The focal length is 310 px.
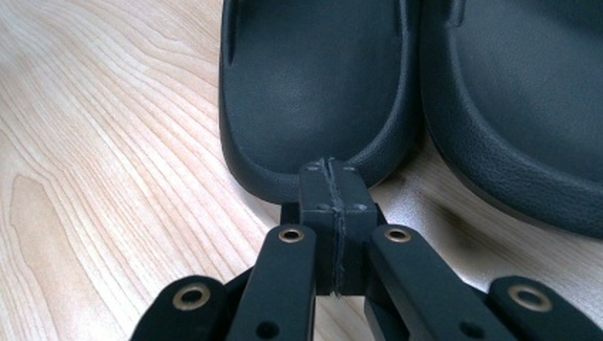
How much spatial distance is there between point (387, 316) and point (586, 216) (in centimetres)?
4.9

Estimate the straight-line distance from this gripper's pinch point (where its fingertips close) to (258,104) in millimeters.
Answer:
50

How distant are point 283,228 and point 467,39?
0.08 metres

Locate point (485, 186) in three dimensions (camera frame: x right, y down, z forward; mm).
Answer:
(49, 4, 81)

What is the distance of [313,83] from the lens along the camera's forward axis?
0.423ft

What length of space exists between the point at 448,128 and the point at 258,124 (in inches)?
2.77

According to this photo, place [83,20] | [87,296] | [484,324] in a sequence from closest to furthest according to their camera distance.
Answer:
[484,324] → [87,296] → [83,20]

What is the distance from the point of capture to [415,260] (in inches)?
2.48

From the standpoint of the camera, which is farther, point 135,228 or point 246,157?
point 135,228

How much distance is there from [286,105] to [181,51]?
120 millimetres

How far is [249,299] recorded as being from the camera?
0.05m

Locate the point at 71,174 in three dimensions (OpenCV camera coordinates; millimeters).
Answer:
(-129, 2, 173)

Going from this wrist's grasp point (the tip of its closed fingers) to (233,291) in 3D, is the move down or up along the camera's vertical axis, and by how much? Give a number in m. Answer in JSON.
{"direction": "down", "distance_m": 0.017}

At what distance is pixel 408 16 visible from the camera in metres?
0.12

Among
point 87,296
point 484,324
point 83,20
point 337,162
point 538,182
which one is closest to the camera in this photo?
point 484,324

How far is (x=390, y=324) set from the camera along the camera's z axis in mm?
67

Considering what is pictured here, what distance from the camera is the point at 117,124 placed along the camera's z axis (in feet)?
0.60

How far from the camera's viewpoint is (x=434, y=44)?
104mm

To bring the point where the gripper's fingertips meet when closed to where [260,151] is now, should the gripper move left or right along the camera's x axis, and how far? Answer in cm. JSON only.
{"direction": "left", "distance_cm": 2.3}

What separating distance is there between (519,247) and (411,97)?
0.214 feet

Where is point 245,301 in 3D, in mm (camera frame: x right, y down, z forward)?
(-9, 23, 53)

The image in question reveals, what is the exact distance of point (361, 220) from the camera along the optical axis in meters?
0.08

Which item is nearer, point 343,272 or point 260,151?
point 343,272

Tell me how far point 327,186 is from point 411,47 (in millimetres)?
60

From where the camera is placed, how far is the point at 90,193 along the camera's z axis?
0.532 ft

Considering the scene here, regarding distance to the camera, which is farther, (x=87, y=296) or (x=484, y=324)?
(x=87, y=296)

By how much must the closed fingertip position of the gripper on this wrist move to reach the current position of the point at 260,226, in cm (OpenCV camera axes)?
(-2.6, 1.5, 1.9)
